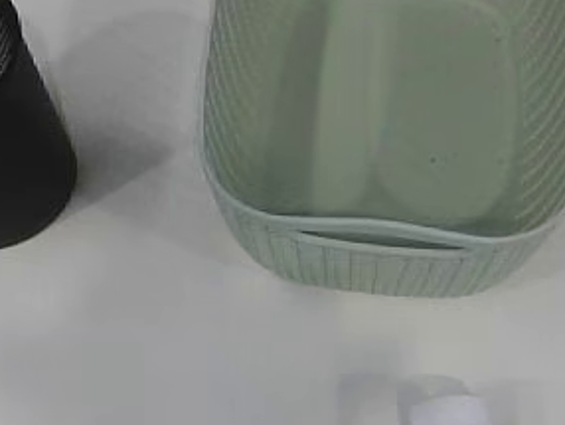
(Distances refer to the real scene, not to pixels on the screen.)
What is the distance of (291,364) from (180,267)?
0.231 feet

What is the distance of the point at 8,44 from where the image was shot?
40.8 centimetres

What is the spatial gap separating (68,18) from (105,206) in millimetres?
114

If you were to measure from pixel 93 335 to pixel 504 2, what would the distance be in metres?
0.266

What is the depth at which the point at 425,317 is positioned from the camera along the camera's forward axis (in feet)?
1.433

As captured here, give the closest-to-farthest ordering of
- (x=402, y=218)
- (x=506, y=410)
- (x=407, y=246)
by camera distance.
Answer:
(x=407, y=246), (x=506, y=410), (x=402, y=218)

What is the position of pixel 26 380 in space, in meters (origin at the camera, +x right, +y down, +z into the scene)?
(-0.112, 0.074, 0.431)

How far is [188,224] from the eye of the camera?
46.4 cm

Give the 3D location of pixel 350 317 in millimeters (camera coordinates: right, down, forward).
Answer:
(31, 48, 438)

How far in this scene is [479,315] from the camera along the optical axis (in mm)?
436

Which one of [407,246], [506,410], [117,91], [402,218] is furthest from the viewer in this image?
[117,91]

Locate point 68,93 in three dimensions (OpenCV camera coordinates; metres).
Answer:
(-0.107, -0.059, 0.501)

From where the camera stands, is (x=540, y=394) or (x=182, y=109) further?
(x=182, y=109)

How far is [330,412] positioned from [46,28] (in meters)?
0.253

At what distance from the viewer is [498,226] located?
0.453 meters

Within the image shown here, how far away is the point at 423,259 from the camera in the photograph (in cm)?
37.7

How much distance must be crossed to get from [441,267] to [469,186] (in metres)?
0.089

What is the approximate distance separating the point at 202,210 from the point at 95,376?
0.093 m

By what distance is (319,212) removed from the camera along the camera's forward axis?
460 millimetres

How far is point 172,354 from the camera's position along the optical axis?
1.423 feet

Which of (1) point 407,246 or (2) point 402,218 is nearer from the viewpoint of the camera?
(1) point 407,246

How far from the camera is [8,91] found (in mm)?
384

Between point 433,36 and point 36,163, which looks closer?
point 36,163
